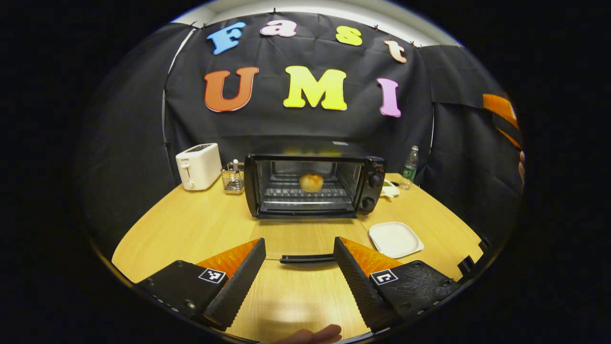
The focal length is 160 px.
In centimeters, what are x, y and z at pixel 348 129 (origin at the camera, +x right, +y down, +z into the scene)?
(22.7, -26.7, 72.1)

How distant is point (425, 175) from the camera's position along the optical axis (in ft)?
2.58

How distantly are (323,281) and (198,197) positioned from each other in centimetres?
45.2

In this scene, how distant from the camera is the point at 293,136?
704 millimetres

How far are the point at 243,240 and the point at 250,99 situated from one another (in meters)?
0.67

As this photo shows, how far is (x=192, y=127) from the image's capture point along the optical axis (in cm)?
59.7

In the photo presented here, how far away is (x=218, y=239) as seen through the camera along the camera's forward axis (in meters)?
0.27

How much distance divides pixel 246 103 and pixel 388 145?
0.81 metres

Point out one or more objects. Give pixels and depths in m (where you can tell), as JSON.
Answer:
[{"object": "plastic bottle", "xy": [409, 166], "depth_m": 0.496}, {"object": "white toaster", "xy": [197, 165], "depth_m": 0.412}, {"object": "desk", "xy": [191, 230], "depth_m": 0.275}, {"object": "small wire basket", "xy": [233, 175]}, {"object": "electric oven", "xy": [312, 184], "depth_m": 0.397}, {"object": "white plate", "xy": [395, 239], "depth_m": 0.278}]

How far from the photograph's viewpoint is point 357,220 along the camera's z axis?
14.37 inches

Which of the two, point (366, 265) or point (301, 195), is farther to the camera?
point (301, 195)

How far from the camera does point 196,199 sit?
0.40 meters

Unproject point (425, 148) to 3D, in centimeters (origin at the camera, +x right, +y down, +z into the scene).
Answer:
(78.6, -19.5, 73.7)

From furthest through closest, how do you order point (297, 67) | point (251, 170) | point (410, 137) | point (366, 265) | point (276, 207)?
point (410, 137)
point (297, 67)
point (276, 207)
point (251, 170)
point (366, 265)

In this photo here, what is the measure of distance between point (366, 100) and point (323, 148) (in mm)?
563

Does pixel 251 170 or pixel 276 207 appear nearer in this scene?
pixel 251 170

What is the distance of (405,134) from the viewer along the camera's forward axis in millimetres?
755

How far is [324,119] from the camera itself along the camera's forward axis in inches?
27.25
